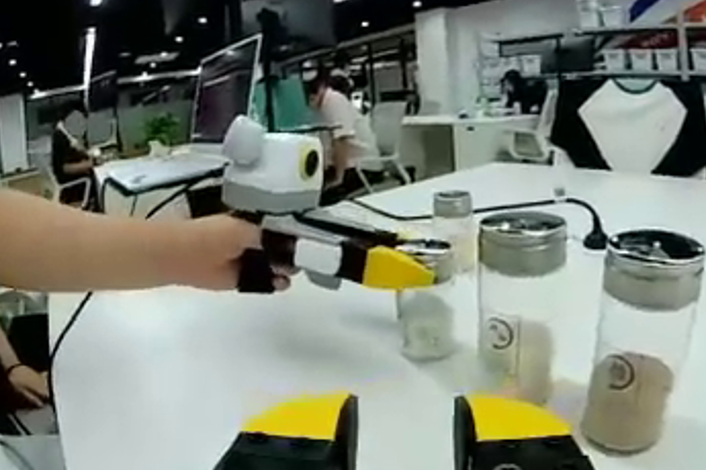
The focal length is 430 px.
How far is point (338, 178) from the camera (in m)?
2.502
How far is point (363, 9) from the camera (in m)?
5.592
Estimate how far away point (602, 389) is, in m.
0.199
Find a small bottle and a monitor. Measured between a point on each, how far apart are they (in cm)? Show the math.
Small bottle: at (520, 244), depth ≈ 23.3 cm
Monitor: at (230, 74), depth ≈ 85.6 cm
Difference in the image plane ≈ 53.4 cm
Depth difference = 85.6 − 23.3 = 62.3 cm
Distance = √(difference in the image plane² + depth difference²) = √(53.4² + 62.3²) = 82.1 cm
